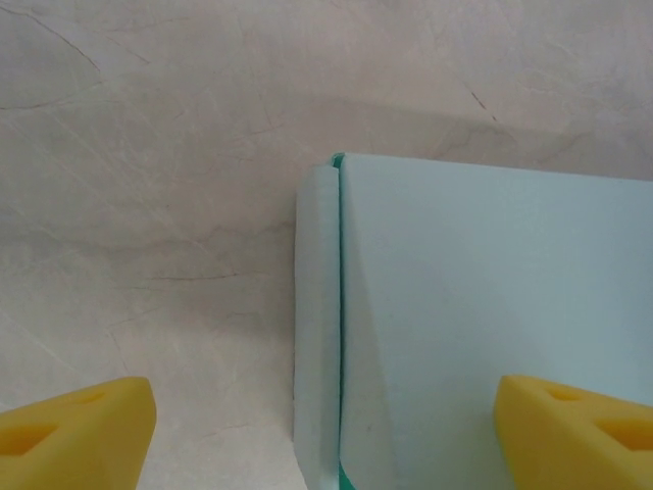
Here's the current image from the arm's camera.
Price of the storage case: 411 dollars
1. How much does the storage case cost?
The storage case costs 411 dollars.
2. Length of the straight line joining the point at (427, 229) and the box at (491, 306), in cm? Leave out the unit.
2.8
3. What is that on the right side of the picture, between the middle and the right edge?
It looks like a pale blue, box-like object with a teal edge showing along its seam.
4. What distance is the point at (405, 341) from the camera at, in cm? Leave out the unit.
9.9
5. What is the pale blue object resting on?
A greyish, marble-look surface
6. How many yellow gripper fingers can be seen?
Two
7. How far away from the viewer does the point at (225, 394) sit, in cm? Leave out the unit.
14.8
8. As seen in the photo, which lies farther from the camera: the point at (421, 121) or the box at (491, 306)?
point at (421, 121)
